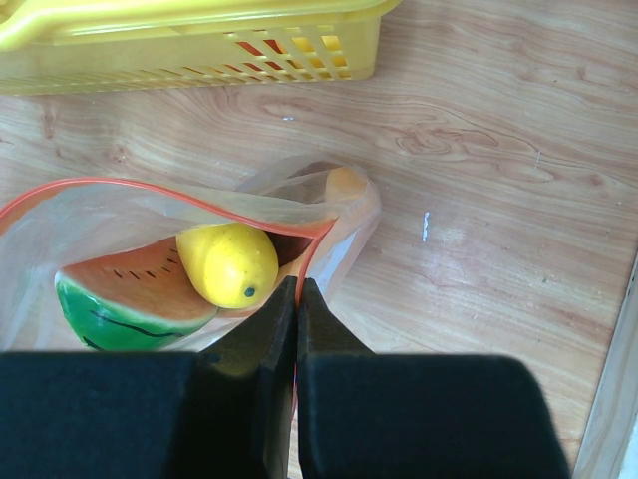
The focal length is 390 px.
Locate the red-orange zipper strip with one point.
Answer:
(150,188)

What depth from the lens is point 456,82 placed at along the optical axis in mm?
319

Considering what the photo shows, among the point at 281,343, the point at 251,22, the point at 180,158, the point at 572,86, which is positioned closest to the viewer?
the point at 281,343

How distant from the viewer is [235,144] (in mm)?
368

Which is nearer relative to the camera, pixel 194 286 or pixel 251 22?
pixel 251 22

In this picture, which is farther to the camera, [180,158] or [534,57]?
[180,158]

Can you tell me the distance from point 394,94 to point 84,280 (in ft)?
0.894

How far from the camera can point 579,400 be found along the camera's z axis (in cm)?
33.3

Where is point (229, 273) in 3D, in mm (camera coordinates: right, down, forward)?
(-56, 24, 250)

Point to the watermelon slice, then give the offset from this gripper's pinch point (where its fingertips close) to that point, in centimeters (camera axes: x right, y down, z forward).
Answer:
(126, 299), offset (-11.1, 1.9, 9.0)

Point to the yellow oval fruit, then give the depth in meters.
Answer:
(229, 263), 0.250 meters

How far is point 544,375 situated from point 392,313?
141mm

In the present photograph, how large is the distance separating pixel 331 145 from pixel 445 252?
5.46 inches

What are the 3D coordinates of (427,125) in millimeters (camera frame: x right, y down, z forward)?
(94, -95, 329)

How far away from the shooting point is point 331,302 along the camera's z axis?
1.211 feet

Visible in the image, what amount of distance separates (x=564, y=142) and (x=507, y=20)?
107mm

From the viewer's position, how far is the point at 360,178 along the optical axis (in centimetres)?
33.8

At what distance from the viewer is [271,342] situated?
0.085 m

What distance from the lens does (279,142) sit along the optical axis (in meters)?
0.358

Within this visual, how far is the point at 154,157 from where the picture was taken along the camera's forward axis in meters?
0.388
